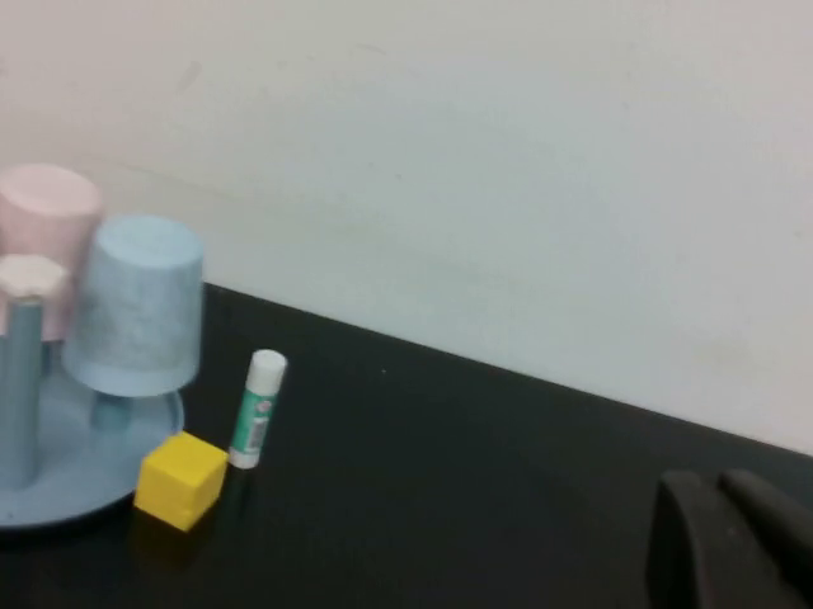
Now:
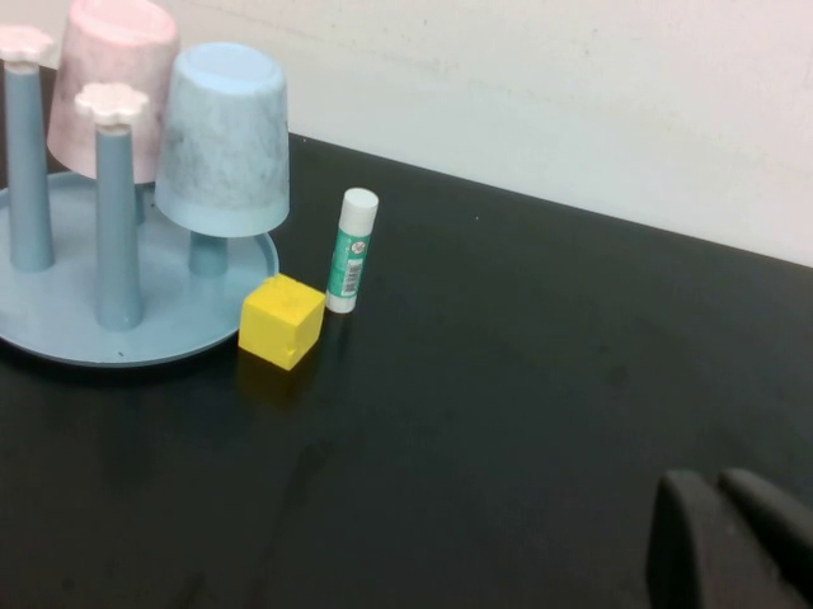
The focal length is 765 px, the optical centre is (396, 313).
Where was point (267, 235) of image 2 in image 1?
[174, 392]
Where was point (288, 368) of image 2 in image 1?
[185, 529]
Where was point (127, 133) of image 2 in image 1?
[39, 303]
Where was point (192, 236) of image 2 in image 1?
[97, 394]
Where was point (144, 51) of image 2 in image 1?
[65, 221]
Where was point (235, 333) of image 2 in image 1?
[131, 493]
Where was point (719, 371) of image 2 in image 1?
[605, 530]
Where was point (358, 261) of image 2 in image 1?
[264, 419]
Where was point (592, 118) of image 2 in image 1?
[491, 284]
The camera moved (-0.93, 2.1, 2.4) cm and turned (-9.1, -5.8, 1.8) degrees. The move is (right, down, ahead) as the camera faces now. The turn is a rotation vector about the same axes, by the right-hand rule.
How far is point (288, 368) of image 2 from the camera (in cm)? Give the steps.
In image 1: (185, 529)
Lens distortion: small
With the camera's turn undone = (185, 529) rotated by (9.1, 5.8, -1.8) degrees = (276, 404)
Parallax in y = 404 − 368 = 36 px
Pixels from centre = 404 − 313 = 91 px
Depth = (focal length × move down − pixels from centre × move ahead) / parallax = (765 × 2.1 − 91 × 2.4) / 36 = (1606.5 − 218.4) / 36 = 1388.1 / 36 = 38.6 cm
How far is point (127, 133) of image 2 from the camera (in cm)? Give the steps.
In image 1: (39, 303)
Lens distortion: small
With the camera's turn undone = (39, 303) rotated by (9.1, 5.8, -1.8) degrees = (123, 193)
Parallax in y = 193 − 133 = 60 px
Pixels from centre = 193 − 313 = -120 px
Depth = (focal length × move down − pixels from centre × move ahead) / parallax = (765 × 2.1 − (-120) × 2.4) / 60 = (1606.5 − (-288)) / 60 = 1894.5 / 60 = 31.6 cm
